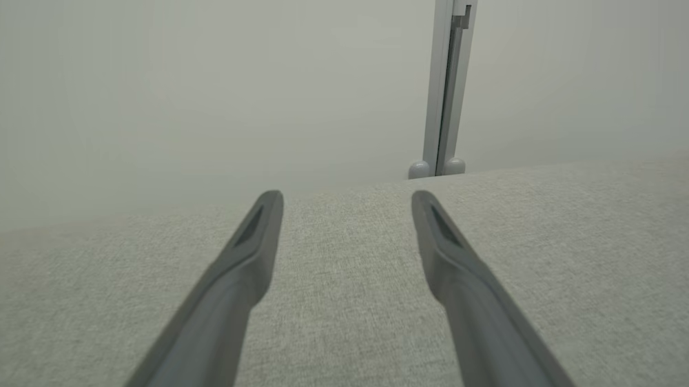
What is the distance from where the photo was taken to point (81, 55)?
1.488ft

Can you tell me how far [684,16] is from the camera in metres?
0.538

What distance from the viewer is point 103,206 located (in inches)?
22.26

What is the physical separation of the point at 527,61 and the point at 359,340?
1.869 ft

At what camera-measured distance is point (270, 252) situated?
0.089 meters

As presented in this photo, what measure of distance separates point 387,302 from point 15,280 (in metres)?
0.240

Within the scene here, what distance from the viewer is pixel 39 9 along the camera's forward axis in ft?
1.376

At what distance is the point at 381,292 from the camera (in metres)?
0.185

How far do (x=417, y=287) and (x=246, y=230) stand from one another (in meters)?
0.125

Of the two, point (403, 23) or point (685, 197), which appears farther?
point (403, 23)

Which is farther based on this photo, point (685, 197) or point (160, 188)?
point (160, 188)

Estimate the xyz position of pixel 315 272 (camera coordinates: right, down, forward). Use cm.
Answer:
(-1.7, 4.7, 20.3)

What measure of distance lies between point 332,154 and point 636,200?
1.365 ft

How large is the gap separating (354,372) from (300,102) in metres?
0.445

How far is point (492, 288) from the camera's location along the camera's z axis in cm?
6.9

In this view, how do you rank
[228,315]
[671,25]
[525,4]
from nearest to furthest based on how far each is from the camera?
[228,315]
[525,4]
[671,25]

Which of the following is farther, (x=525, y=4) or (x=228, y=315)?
(x=525, y=4)

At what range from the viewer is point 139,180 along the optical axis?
0.553m

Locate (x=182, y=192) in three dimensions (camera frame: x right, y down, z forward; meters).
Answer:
(-0.271, -0.002, 0.573)

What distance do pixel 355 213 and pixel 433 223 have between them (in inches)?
6.94

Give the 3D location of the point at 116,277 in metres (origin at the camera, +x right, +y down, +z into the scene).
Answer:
(-0.141, 0.052, 0.213)

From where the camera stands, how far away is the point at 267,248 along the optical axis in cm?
8.7

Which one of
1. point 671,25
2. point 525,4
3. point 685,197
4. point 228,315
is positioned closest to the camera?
point 228,315
